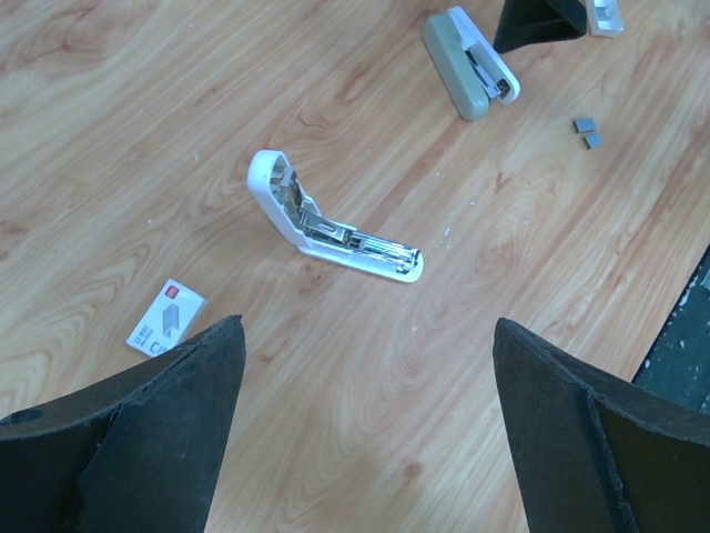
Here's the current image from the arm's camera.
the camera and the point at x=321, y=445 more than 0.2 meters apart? Yep.
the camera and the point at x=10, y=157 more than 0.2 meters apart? Yep.
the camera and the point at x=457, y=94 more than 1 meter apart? Nope.
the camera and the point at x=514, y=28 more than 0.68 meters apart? Nope.
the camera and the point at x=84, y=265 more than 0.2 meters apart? Yep.
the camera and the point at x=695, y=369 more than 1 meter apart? Nope.
